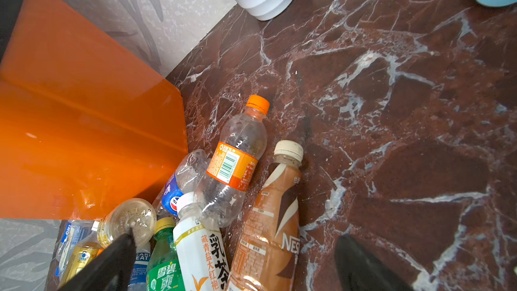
The green Sprite bottle at column 166, row 288: which way does the brown bottle at column 268, row 247 have to move to get there, right or left? Answer in JSON.
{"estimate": "left"}
Can you say whether moving the gripper left would take it toward the white bottle at column 202, row 257? Answer in JSON.
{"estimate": true}
